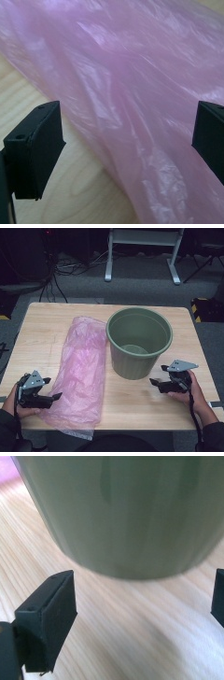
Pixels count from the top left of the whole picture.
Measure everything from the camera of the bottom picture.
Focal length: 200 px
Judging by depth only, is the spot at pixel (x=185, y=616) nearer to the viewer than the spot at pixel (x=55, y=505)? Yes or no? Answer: no
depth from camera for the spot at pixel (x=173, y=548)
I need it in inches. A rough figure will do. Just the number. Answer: 5
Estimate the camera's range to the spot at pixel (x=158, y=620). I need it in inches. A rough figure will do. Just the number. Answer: 5
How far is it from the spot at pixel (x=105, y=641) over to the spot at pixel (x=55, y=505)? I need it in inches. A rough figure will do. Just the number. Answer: 3
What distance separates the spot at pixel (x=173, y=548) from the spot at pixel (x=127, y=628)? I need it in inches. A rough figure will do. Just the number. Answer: 2
